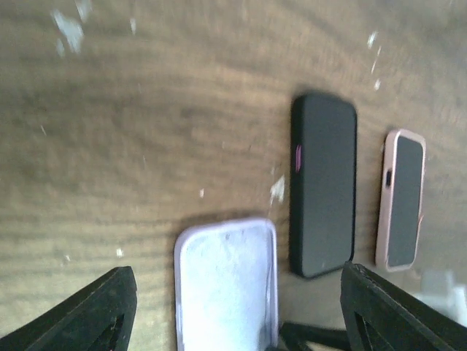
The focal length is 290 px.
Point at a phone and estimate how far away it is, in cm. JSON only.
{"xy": [401, 216], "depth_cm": 31.3}
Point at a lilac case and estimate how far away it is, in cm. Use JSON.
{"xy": [226, 261], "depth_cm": 19.7}
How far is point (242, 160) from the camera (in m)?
0.203
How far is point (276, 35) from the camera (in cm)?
21.7
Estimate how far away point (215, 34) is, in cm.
18.7
